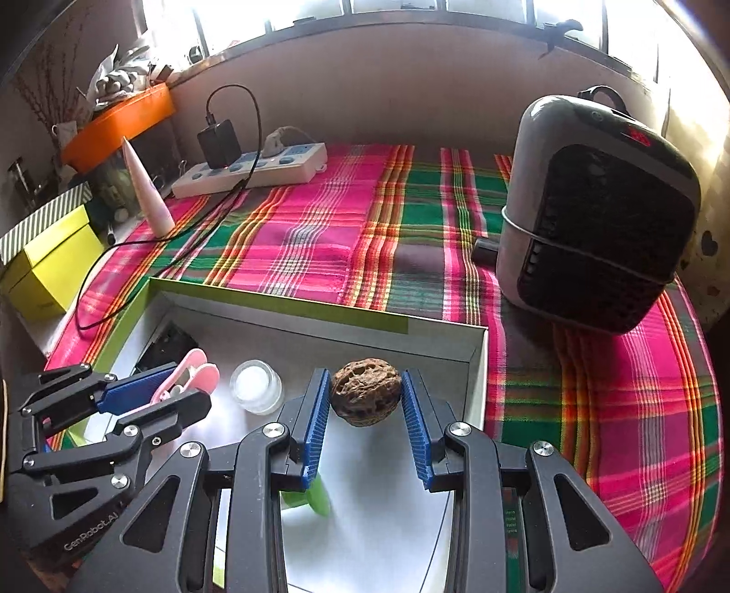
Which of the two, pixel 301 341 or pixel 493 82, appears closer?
pixel 301 341

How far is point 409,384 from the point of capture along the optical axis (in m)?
0.107

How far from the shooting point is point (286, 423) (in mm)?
83

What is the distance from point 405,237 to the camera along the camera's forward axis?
0.220m

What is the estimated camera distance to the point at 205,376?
0.125 m

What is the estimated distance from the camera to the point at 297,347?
165mm

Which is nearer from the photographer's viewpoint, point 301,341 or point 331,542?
point 331,542

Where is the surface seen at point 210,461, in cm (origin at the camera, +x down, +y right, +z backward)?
(4.7, -4.6, -6.6)

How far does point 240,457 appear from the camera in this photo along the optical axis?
0.064 meters

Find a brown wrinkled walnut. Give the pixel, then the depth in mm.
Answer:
[365,397], 108 mm

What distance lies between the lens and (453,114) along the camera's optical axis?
0.333m

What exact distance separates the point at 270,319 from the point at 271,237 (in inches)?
4.05

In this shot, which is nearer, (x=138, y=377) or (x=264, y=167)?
(x=138, y=377)

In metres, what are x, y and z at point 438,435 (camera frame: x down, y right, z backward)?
(0.039, 0.023, -0.076)

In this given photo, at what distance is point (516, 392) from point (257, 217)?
0.275 m

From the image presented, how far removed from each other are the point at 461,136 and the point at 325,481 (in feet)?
1.485

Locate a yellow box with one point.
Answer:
(49,269)

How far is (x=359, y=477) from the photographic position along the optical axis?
11.7cm

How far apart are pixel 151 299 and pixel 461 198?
0.297 metres
